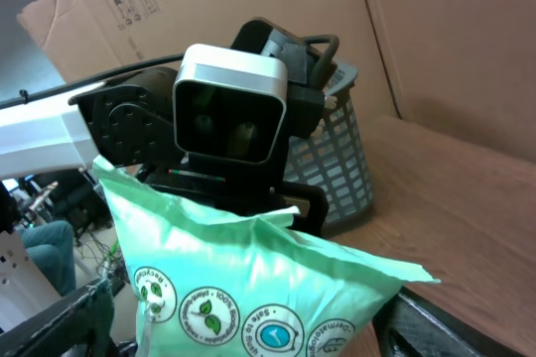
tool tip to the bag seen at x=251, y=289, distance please approximately 0.025 metres
